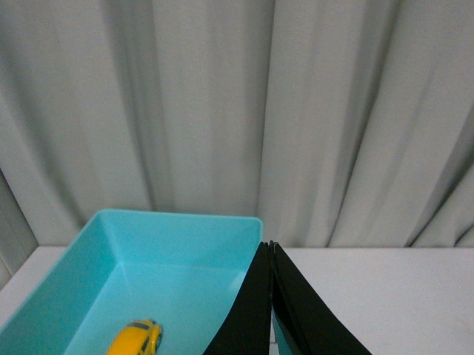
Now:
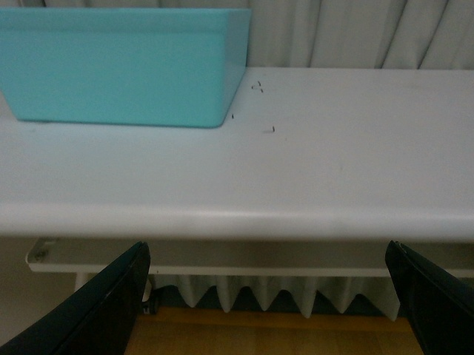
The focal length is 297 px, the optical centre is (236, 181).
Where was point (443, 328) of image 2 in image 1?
on the gripper
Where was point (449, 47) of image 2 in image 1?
out of view
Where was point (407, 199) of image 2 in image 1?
out of view
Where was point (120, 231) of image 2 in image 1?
out of view
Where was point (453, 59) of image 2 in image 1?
out of view
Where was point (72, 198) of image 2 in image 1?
out of view
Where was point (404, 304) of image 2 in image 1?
on the gripper
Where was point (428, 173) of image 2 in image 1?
out of view
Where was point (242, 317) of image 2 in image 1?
out of view
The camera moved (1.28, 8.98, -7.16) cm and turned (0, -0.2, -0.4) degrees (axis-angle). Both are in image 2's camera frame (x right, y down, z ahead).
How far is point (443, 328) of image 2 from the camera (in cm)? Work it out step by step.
Same point in image 1: it moves with the camera, so can't triangulate
Depth by eye ≈ 7.6 cm
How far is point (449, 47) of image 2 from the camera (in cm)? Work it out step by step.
Same point in image 1: out of view, so can't triangulate
Depth by eye ≈ 54.5 cm
